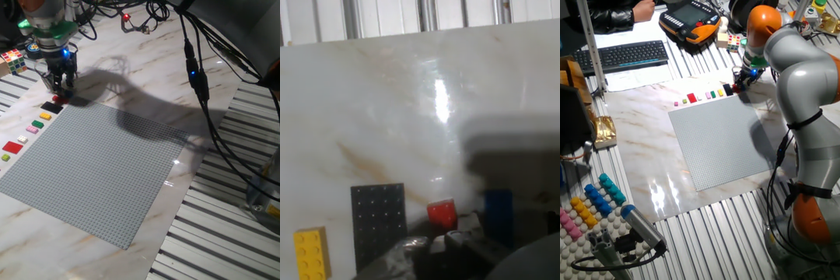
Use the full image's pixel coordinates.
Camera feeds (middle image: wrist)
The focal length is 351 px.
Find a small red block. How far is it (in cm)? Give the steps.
Position in the image: (442, 214)
Edge pixels: (429, 220), (457, 213)
Apparent span = sqrt((457 - 429)**2 + (220 - 213)**2) = 29 px
Real span ~ 1.7 cm
Depth = focal length * real span / apparent span = 351 * 1.7 / 29 = 20.6 cm
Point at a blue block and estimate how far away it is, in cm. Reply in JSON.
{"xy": [498, 216], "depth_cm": 21.4}
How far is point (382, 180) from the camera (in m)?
0.22
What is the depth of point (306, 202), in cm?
21.8
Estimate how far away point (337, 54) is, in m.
0.21
